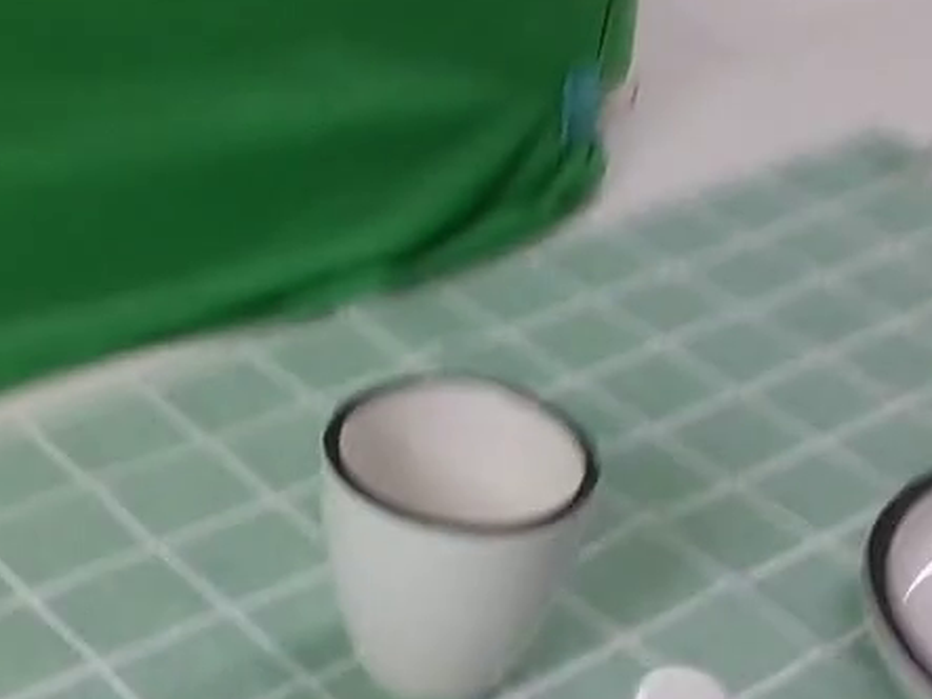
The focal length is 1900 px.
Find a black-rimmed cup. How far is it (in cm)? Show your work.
Location: (463, 464)
Edge pixels: (325, 538), (579, 538)
Span in pixels = 579 - 325 = 254 px
True span ≈ 7.0 cm
Depth = focal length · true span / span in pixels = 1900 · 7.0 / 254 = 52.4 cm
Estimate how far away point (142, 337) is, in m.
0.701
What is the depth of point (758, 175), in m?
0.861
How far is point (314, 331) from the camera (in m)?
0.724
